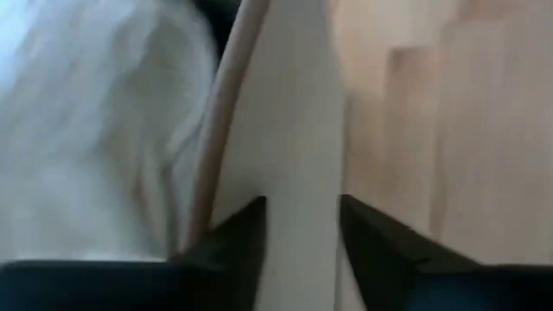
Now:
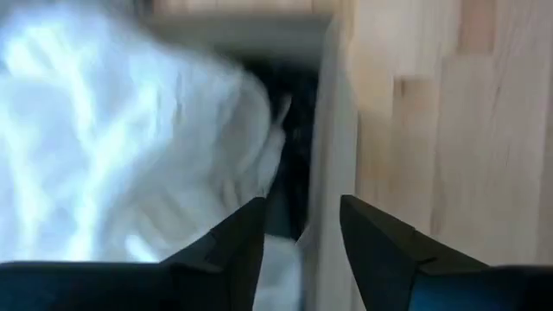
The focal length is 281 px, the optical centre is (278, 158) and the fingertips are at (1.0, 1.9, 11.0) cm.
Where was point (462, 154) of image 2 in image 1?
[468, 137]
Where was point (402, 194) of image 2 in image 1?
[397, 189]
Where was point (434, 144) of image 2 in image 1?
[435, 124]
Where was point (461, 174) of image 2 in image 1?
[466, 163]
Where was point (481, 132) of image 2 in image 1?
[490, 111]
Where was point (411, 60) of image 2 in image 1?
[408, 31]
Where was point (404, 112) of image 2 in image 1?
[401, 89]
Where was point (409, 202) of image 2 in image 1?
[406, 198]
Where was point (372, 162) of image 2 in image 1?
[362, 155]
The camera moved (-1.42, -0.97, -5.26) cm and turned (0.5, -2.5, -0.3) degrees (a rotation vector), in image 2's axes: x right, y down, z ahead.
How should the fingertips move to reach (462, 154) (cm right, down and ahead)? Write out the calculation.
Same point in image 1: (468, 137)
Lens distortion: small
Without the rotation = (468, 137) rotated by (-0.5, 2.5, 0.3) degrees = (486, 140)
Parallax in x = 486 - 462 = 24 px
Pixels from centre = 486 - 278 = 208 px
Depth = (focal length * move right - pixels from centre * move ahead) / parallax = (281 * (-1.42) - 208 * (-5.26)) / 24 = (-399.02 - (-1094.08)) / 24 = 695.06 / 24 = 29.0 cm
Right of the camera: about 19.2 cm
Down from the camera: about -0.5 cm
Offset = (right, down, depth) - fingertips = (19.2, -0.5, 29.0) - (1.0, 1.9, 11.0) = (18.2, -2.4, 18.0) cm
Between the fingers? no
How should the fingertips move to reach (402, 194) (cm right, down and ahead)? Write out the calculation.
Same point in image 1: (397, 189)
Lens distortion: small
Without the rotation = (397, 189) rotated by (-0.5, 2.5, 0.3) degrees = (412, 193)
Parallax in x = 412 - 402 = 10 px
Pixels from centre = 412 - 278 = 134 px
Depth = (focal length * move right - pixels from centre * move ahead) / parallax = (281 * (-1.42) - 134 * (-5.26)) / 10 = (-399.02 - (-704.84)) / 10 = 305.82 / 10 = 30.6 cm
Right of the camera = (x - centre x) * depth / focal length = (402 - 278) * 30.6 / 281 = 13.5 cm
Down from the camera = (y - centre y) * depth / focal length = (194 - 158) * 30.6 / 281 = 3.9 cm
Offset = (right, down, depth) - fingertips = (13.5, 3.9, 30.6) - (1.0, 1.9, 11.0) = (12.5, 2.0, 19.6) cm
Between the fingers? no
